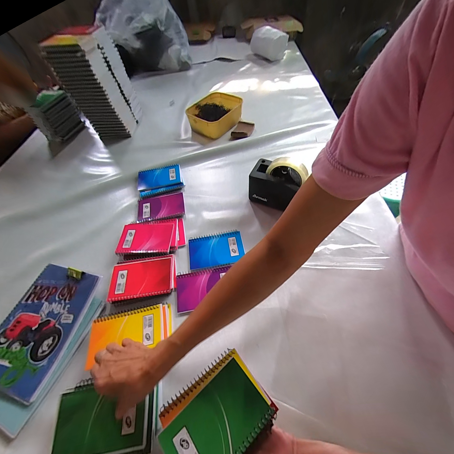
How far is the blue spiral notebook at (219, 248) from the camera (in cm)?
47.6
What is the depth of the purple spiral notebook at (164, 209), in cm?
55.9
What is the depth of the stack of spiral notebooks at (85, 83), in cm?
71.6
